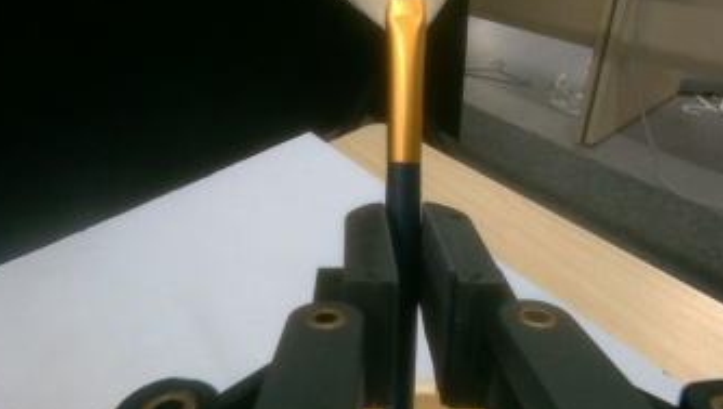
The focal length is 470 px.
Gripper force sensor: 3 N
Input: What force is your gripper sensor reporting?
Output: My gripper force sensor is reporting 3 N.
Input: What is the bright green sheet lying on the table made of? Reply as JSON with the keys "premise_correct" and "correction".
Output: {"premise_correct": false, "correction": "The sheet on the table is white, not bright green, and its material can't be told for certain from the photo."}
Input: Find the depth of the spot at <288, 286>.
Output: 13.9 inches.
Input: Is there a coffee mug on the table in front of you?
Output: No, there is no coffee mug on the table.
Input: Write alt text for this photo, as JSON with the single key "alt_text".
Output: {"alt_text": "A dark robot gripper holds a brush upright above a wooden table partly covered by a white sheet."}
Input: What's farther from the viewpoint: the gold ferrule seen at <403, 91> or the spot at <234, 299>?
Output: The spot at <234, 299>.
